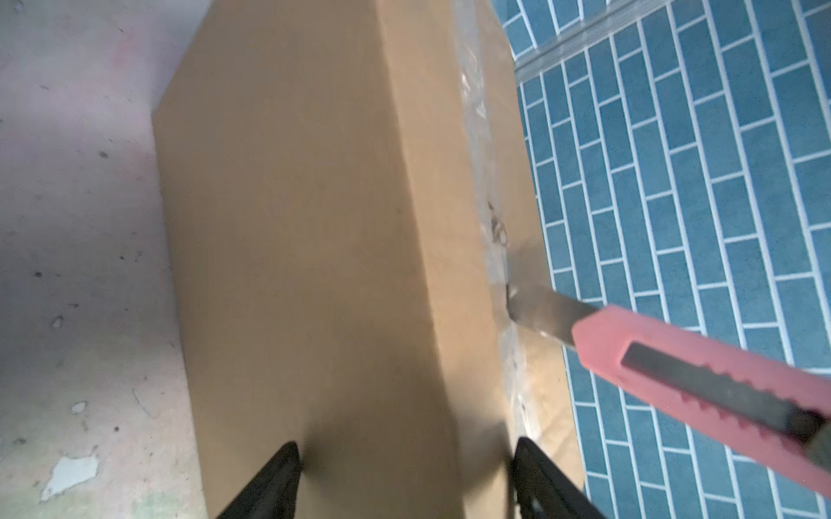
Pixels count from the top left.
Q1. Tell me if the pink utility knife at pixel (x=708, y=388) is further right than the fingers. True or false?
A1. True

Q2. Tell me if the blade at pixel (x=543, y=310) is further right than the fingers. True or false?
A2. True

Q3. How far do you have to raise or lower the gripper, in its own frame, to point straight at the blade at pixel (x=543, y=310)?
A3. Move 2.9 centimetres up.

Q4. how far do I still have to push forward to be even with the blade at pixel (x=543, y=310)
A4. The blade at pixel (x=543, y=310) is 3.2 centimetres ahead.

